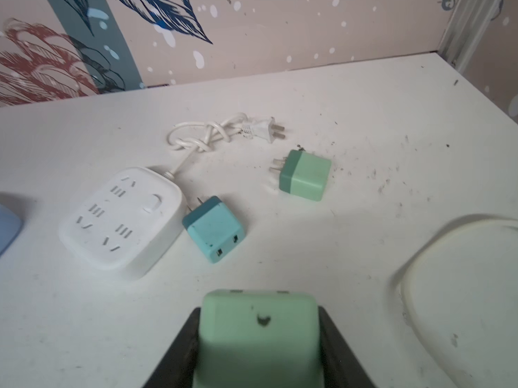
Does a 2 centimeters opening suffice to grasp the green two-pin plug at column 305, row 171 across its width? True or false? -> False.
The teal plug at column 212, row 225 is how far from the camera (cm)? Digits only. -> 21.0
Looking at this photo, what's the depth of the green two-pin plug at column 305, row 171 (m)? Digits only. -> 0.238
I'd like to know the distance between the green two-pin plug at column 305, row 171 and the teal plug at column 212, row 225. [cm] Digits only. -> 10.4
